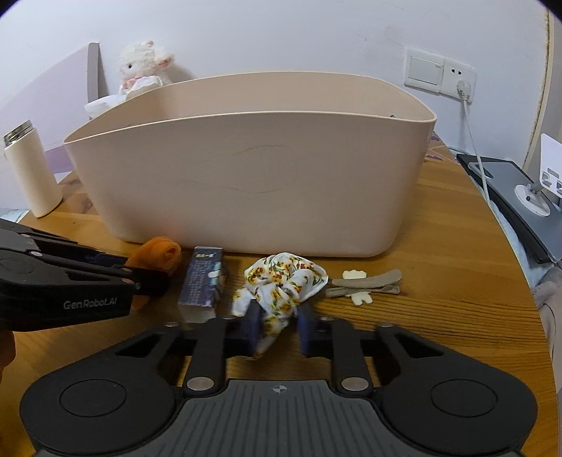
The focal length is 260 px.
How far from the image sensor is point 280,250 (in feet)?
0.651

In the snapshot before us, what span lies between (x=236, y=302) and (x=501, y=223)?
457 mm

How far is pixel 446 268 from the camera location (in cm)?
19.6

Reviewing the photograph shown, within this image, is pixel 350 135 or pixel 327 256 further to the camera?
pixel 327 256

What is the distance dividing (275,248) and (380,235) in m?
0.078

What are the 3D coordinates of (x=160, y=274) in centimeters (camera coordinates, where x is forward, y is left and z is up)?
(17.7, 8.6, -2.0)

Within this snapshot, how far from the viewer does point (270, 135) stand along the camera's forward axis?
5.02 inches

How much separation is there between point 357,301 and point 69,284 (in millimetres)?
171

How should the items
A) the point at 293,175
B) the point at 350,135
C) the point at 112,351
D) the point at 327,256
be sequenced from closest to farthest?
the point at 112,351
the point at 350,135
the point at 293,175
the point at 327,256

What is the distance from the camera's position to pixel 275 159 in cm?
13.8

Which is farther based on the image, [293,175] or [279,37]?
[279,37]

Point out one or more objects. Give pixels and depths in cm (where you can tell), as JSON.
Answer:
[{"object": "orange scrunchie", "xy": [165, 253], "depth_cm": 17.3}, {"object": "grey stand", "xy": [509, 190]}, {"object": "cream bottle", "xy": [32, 176]}, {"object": "floral scrunchie", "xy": [281, 281], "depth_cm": 14.4}, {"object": "cable", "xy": [474, 148]}]

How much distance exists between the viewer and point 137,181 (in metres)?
0.159

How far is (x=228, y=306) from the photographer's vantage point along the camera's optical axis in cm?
17.9

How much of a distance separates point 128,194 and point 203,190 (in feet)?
0.220

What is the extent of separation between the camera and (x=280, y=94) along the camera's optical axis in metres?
0.284

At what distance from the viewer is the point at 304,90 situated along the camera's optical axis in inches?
10.87

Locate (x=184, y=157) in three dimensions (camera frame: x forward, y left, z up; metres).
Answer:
(0.141, 0.055, 0.052)
